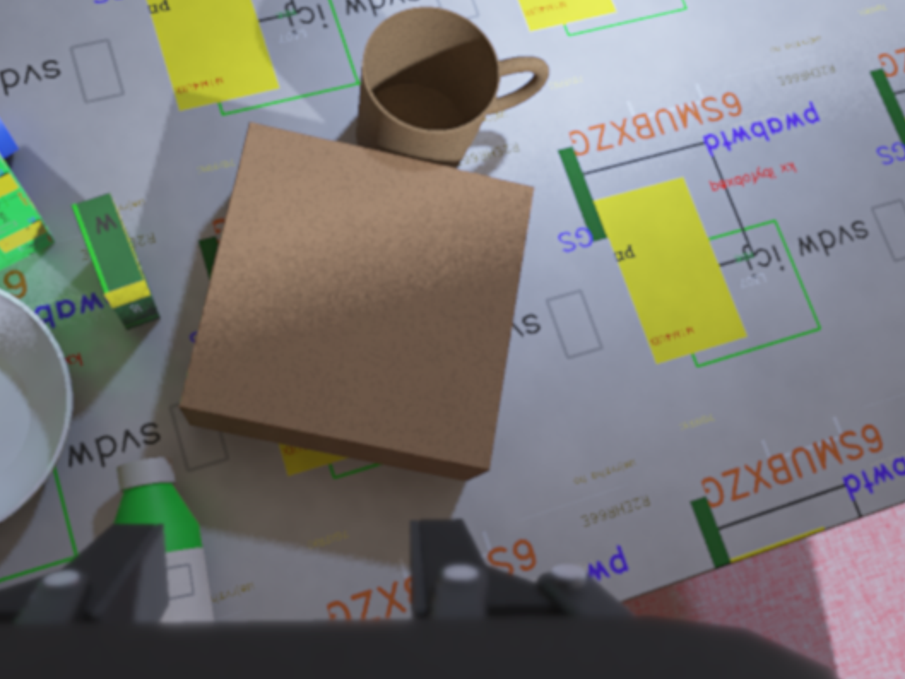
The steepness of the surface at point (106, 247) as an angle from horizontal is 0 deg.
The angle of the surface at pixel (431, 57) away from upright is 2 deg.
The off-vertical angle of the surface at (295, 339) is 90 deg.
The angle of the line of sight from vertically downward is 19 deg.
